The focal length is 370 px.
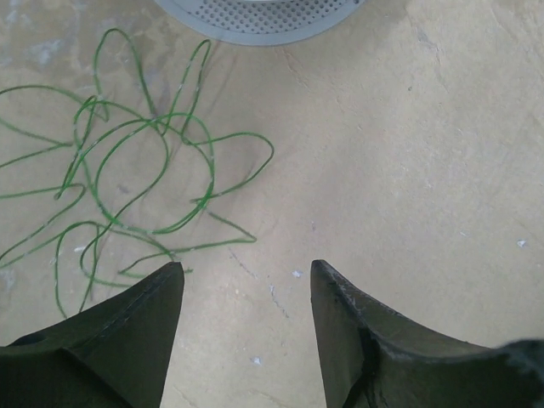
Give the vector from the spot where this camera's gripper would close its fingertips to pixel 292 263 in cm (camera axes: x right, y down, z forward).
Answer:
(2.5, 1.6, 11.6)

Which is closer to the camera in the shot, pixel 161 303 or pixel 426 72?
pixel 161 303

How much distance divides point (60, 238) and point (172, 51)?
6.07 inches

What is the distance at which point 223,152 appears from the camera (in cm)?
25.7

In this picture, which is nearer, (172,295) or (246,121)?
(172,295)

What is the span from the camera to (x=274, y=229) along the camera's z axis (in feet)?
0.858

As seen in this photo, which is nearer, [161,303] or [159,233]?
[161,303]

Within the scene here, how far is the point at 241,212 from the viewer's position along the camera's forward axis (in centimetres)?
26.0

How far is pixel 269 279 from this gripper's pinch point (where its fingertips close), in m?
0.119

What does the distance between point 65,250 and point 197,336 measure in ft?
0.373

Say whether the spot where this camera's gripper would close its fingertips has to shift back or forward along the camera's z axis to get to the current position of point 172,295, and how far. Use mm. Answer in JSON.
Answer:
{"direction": "back", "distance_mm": 20}

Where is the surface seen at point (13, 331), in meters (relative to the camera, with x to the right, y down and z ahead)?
(-0.189, 0.093, 0.260)

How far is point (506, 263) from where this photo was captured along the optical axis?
0.268 m

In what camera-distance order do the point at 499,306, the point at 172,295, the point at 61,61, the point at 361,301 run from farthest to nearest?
the point at 499,306 → the point at 61,61 → the point at 172,295 → the point at 361,301

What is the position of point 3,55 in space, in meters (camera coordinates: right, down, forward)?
(-0.186, -0.103, 0.248)

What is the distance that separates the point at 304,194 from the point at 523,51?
185 millimetres

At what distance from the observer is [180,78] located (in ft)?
0.831

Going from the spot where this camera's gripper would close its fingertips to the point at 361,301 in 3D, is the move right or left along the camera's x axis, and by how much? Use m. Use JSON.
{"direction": "right", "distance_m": 0.035}

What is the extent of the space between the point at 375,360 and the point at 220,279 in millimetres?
204

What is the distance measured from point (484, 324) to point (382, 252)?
9.5cm

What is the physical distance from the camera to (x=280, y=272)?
263mm

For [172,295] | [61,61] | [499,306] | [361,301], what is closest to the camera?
[361,301]

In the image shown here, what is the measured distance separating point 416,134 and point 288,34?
0.113m

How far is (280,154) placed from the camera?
0.848 ft

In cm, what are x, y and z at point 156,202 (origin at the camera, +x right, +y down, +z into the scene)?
(-8.2, -0.1, 25.8)

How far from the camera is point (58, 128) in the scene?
25.2cm

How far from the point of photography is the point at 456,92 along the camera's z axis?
10.22 inches
